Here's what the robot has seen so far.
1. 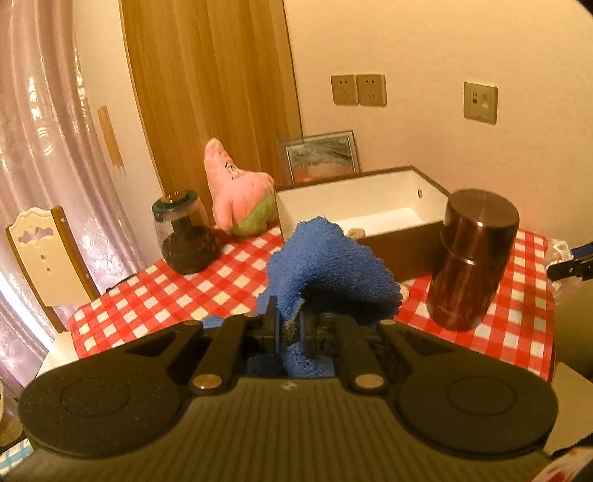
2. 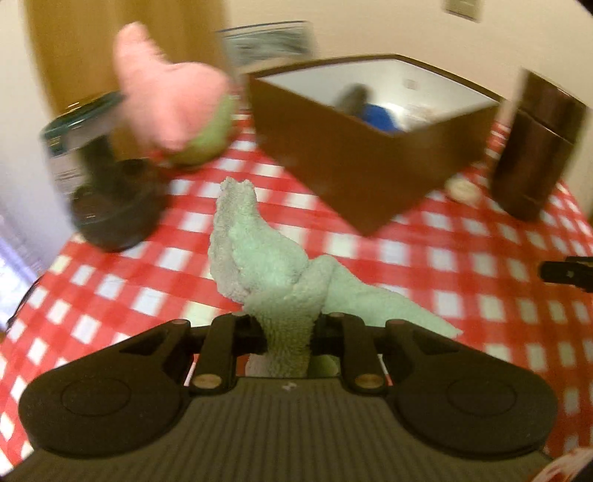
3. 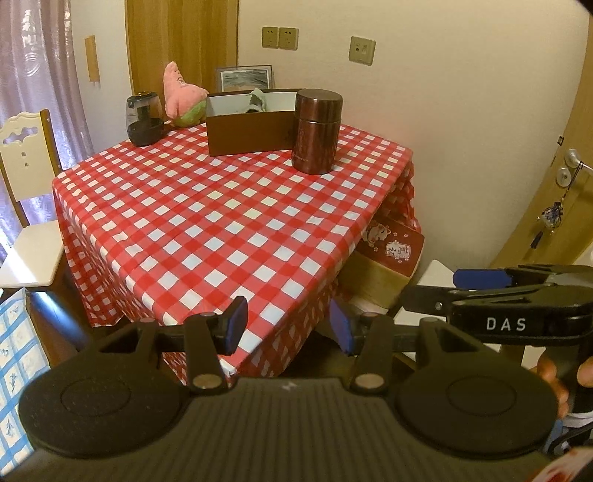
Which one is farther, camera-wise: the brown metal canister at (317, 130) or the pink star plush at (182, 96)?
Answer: The pink star plush is further away.
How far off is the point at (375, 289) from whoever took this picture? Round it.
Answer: Roughly 85 centimetres.
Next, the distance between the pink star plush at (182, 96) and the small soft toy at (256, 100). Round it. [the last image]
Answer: Approximately 25 centimetres.
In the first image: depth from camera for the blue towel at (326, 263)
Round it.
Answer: Maybe 13 centimetres.
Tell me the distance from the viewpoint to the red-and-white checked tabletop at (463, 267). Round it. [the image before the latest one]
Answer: Around 25 centimetres.
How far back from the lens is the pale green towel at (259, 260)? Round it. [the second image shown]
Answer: 15 centimetres.
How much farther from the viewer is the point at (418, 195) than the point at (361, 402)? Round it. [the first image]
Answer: My estimate is 56 centimetres.
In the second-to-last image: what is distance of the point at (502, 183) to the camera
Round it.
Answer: Looks like 29 centimetres.
